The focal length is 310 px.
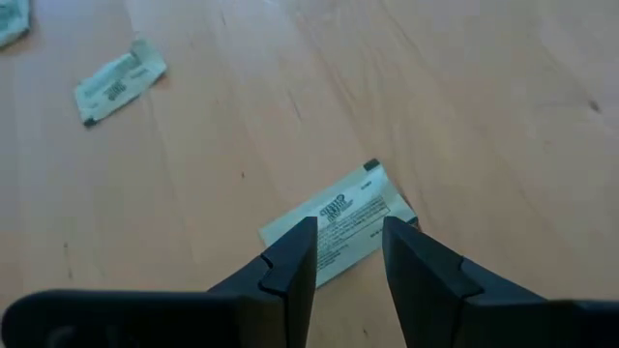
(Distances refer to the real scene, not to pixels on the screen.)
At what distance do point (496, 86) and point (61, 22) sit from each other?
11.22 inches

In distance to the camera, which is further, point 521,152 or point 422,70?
point 422,70

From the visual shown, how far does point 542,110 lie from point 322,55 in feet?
0.345

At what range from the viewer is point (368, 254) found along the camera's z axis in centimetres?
13.0

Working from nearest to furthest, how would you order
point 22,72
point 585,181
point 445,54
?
point 585,181, point 445,54, point 22,72

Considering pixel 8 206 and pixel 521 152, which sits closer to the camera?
pixel 521 152

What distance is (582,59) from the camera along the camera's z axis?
0.136 meters

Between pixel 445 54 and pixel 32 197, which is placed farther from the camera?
pixel 32 197

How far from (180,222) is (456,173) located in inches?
5.12

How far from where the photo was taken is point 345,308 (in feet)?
0.411

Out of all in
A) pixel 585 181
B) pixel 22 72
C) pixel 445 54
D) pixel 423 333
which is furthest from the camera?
pixel 22 72

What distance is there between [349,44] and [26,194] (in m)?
0.203

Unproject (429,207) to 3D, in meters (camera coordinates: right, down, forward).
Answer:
(0.049, 0.013, 0.131)

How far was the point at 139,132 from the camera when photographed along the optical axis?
17.6cm

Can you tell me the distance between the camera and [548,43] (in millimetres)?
142

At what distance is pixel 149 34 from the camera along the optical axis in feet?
0.655

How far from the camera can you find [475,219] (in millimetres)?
126

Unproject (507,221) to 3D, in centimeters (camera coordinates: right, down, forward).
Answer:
(7.7, 1.8, 12.3)

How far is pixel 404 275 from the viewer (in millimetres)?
84

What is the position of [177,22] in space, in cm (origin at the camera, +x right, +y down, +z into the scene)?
(-8.6, -9.8, 19.7)

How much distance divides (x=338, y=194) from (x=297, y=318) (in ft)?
0.247

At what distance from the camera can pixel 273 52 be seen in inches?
6.83

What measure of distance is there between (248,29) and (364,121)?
9.3 centimetres
